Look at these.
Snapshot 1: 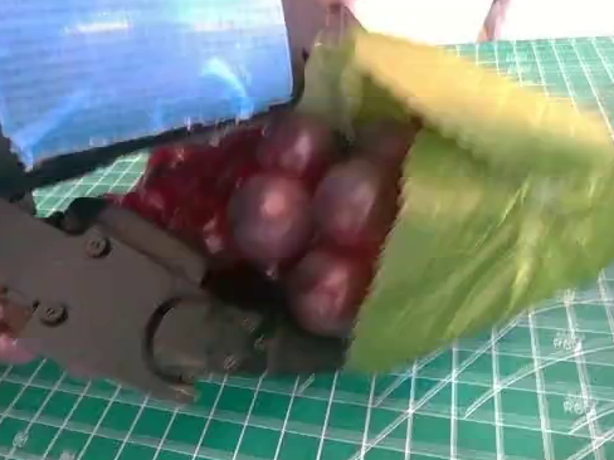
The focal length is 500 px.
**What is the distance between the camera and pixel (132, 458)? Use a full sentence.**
Pixel (132, 458) appears at a camera distance of 125 mm.

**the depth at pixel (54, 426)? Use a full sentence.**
The camera is separated from pixel (54, 426) by 135 mm.

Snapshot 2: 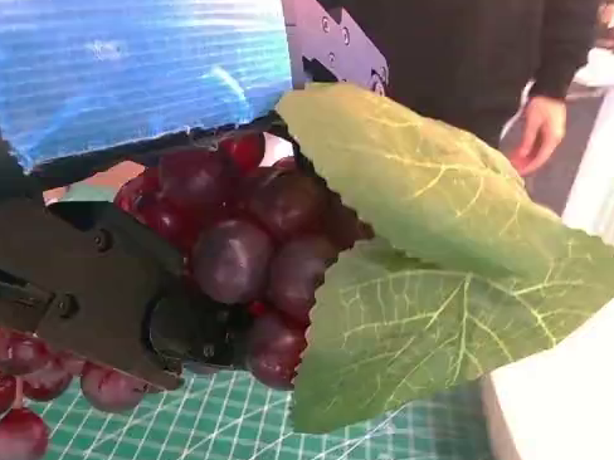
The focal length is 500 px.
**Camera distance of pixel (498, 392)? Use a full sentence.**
The distance between the camera and pixel (498, 392) comes out to 191 mm.

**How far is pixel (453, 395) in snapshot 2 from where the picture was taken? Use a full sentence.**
The distance from the camera to pixel (453, 395) in snapshot 2 is 269 mm.

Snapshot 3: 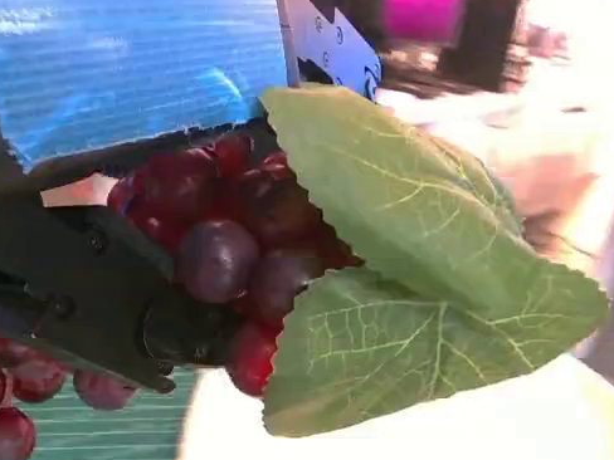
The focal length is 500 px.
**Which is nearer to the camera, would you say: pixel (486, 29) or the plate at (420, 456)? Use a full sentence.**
Of pixel (486, 29) and the plate at (420, 456), the one in front from the camera's view is the plate at (420, 456).

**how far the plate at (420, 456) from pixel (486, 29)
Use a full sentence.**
The distance separating the plate at (420, 456) and pixel (486, 29) is roughly 1893 mm.

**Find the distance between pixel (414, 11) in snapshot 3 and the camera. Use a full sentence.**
Along the camera's viewing axis, pixel (414, 11) in snapshot 3 is 1902 mm out.

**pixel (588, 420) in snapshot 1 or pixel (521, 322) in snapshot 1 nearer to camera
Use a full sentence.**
Of pixel (588, 420) in snapshot 1 and pixel (521, 322) in snapshot 1, the lower depth value goes to pixel (588, 420) in snapshot 1.

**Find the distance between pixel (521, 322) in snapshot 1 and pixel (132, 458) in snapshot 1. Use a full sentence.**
The real-world distance between pixel (521, 322) in snapshot 1 and pixel (132, 458) in snapshot 1 is approximately 111 mm.

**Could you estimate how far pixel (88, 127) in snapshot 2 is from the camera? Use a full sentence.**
Measured from the camera, pixel (88, 127) in snapshot 2 is 60 mm away.

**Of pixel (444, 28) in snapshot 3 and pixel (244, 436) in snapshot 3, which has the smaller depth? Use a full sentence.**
Looking at pixel (444, 28) in snapshot 3 and pixel (244, 436) in snapshot 3, what sits nearer the lens is pixel (244, 436) in snapshot 3.

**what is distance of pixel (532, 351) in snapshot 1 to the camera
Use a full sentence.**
From the look of it, pixel (532, 351) in snapshot 1 is 134 mm from the camera.

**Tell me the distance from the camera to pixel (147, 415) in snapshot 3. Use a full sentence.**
The range from the camera to pixel (147, 415) in snapshot 3 is 309 mm.

